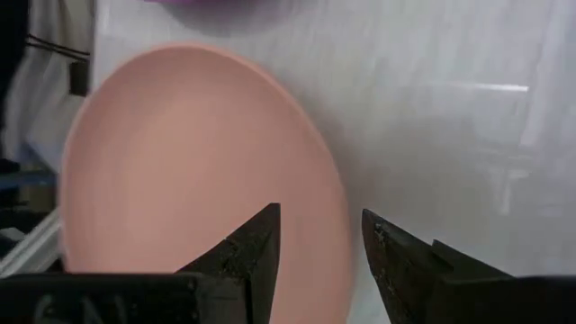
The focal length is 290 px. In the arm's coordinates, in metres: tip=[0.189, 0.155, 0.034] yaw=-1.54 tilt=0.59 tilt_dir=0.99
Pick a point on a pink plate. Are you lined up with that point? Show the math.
Pink plate: pixel (194, 145)
Going straight down, the gripper lands at: (338, 204)
Error right in the picture ~ -0.084 m
Error up in the picture ~ 0.027 m
Picture right, in the arm's axes = (cos(yaw), sin(yaw)) = (cos(-1.54), sin(-1.54)) = (0.031, -1.000)
Picture up, in the arm's axes = (-sin(yaw), cos(yaw)) = (1.000, 0.031)
Move = error right * picture right + error up * picture up = -0.084 * (0.031, -1.000) + 0.027 * (1.000, 0.031) = (0.024, 0.085) m
Goal = tip + move = (0.189, 0.155) + (0.024, 0.085) = (0.213, 0.240) m
Distance to move = sqrt(0.024**2 + 0.085**2) = 0.088 m
Lined up (within 0.02 m)? 0.088 >= 0.02, so no
